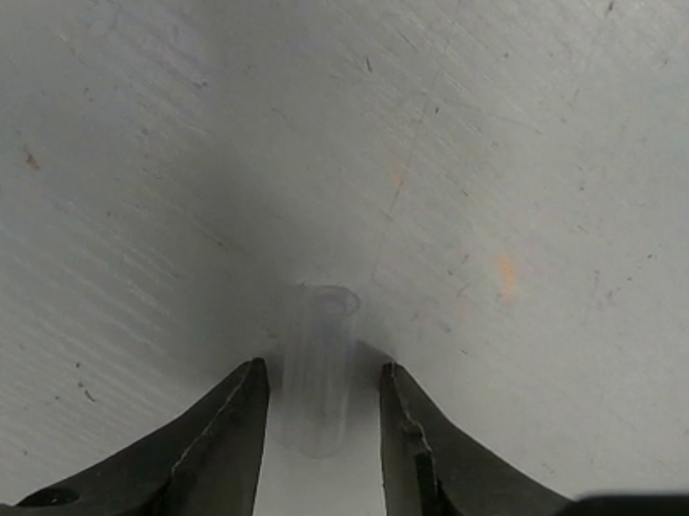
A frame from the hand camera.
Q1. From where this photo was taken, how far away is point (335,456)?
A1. ~0.161 meters

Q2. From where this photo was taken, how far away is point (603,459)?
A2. ~0.160 meters

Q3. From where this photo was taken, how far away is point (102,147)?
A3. ~0.122 meters

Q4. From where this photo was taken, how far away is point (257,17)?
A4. ~0.110 meters

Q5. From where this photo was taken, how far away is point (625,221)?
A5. ~0.127 meters

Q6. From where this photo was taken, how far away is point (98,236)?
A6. ~0.131 meters

